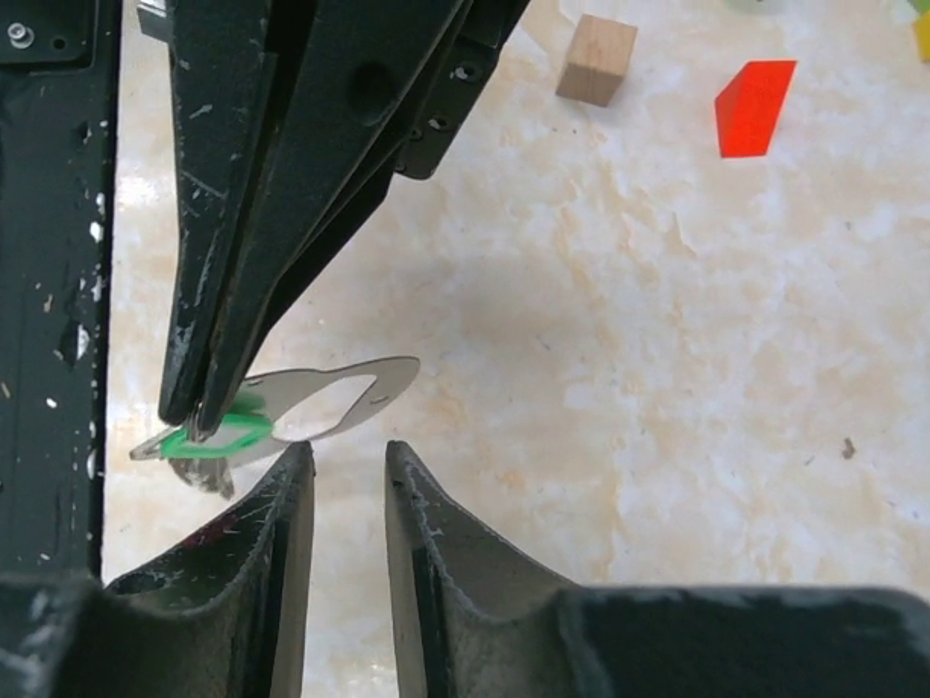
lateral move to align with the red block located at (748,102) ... 0.203 m to the right
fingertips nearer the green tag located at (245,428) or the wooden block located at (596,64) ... the green tag
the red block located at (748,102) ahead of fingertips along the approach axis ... 0.244 m
